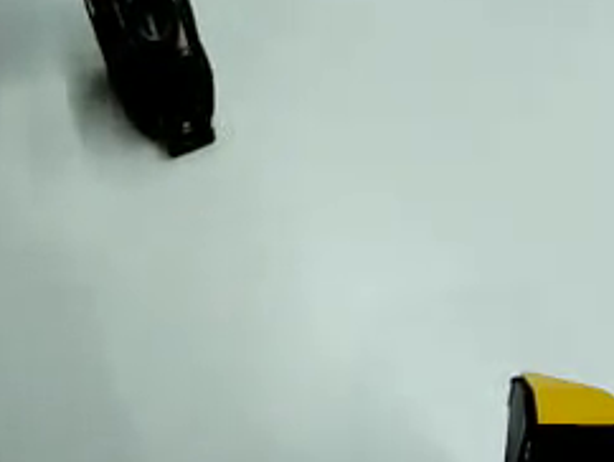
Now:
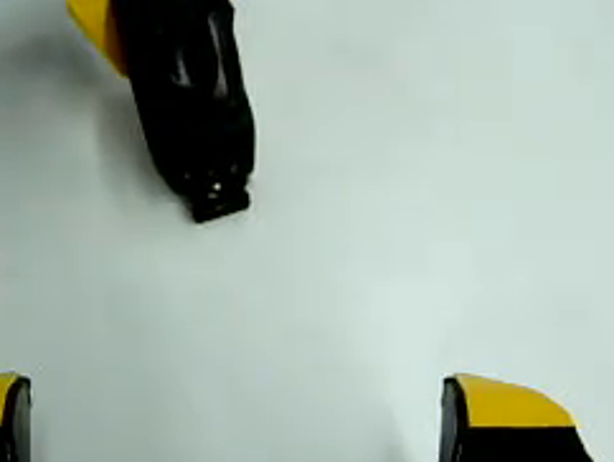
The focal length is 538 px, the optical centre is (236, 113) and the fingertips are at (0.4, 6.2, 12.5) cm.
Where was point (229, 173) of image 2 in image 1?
[195, 113]
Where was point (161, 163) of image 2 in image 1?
[132, 114]
